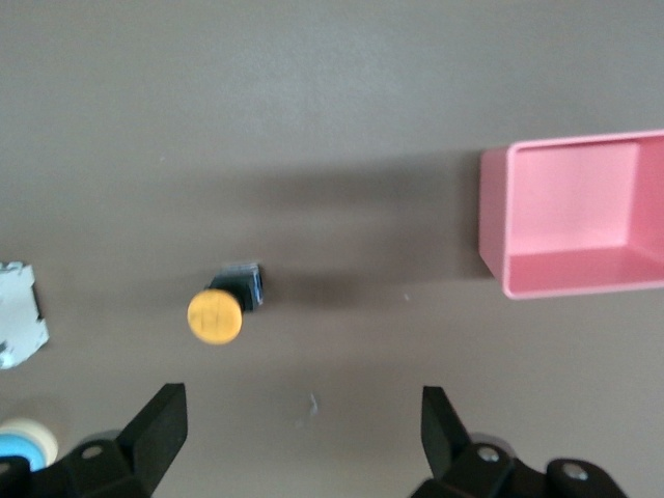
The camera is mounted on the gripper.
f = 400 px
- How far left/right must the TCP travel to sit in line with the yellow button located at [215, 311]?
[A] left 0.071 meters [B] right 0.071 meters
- A
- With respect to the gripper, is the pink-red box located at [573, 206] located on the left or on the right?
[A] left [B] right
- B
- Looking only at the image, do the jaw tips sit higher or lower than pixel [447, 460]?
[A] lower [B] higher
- B
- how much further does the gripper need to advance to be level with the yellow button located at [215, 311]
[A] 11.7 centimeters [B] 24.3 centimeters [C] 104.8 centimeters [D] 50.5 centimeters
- A
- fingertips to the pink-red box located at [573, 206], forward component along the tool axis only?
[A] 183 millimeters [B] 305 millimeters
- A
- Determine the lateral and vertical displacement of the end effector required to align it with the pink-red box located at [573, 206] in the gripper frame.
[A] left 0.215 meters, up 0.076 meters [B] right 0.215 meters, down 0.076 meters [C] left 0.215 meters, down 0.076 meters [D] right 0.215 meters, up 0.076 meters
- D
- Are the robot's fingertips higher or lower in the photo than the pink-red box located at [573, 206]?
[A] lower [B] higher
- A
